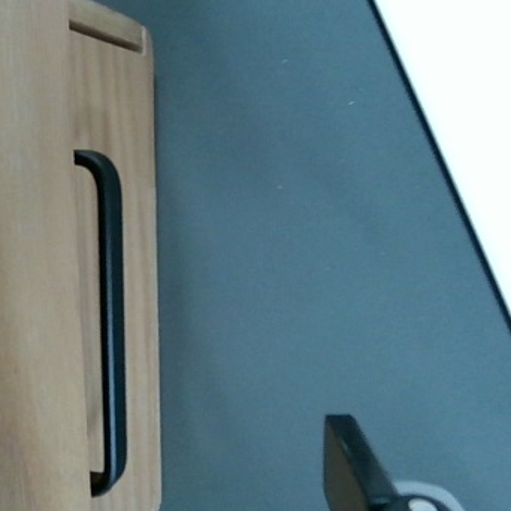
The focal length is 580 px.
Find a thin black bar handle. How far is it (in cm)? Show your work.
Location: (93, 160)
Edge pixels: (97, 153), (113, 484)
Size in the image = √((113 − 97)² + (484 − 153)²) = 331 px
Actual size ≈ 16.0 cm
Depth = focal length × actual size ÷ size in the image = 580 × 16.0 ÷ 331 = 28.0 cm
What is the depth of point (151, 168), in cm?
38.7
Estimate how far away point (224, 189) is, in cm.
38.1
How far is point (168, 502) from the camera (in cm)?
43.2
